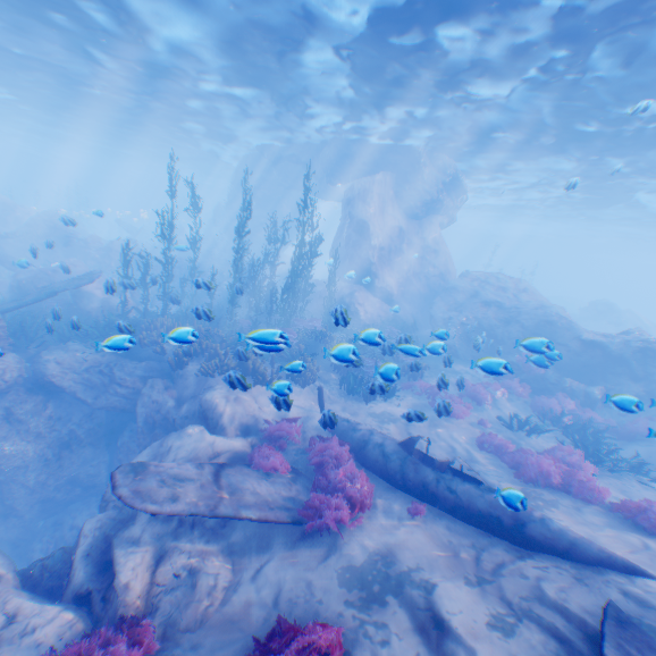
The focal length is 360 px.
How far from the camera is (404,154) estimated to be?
990 inches

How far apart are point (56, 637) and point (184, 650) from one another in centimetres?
198

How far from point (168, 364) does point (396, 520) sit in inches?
397

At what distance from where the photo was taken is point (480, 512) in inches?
289

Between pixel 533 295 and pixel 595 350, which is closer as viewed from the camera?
pixel 595 350

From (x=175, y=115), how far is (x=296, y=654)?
104 ft

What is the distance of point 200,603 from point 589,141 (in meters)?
24.7

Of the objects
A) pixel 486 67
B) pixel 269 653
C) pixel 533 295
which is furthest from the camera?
pixel 533 295

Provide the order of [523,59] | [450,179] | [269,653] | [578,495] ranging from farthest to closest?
[450,179] > [523,59] > [578,495] > [269,653]

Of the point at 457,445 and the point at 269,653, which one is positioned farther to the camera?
the point at 457,445

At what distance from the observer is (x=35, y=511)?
12.6 meters

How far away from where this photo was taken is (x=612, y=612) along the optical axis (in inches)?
186

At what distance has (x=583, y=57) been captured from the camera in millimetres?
12255

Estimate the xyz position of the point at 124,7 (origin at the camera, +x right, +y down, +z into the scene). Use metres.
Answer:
(-7.55, -11.84, 13.80)

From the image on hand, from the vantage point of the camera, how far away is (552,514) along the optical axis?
26.4 feet

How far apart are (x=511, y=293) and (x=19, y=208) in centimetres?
4093

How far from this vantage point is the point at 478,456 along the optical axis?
1144 centimetres

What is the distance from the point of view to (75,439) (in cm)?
1294

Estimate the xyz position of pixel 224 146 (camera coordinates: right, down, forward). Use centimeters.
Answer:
(-982, -1701, 3480)

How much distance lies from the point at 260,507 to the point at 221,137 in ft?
106

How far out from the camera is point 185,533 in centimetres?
719

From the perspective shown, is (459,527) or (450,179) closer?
(459,527)

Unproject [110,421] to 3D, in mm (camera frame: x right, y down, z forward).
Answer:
(-8383, 3632, 13770)
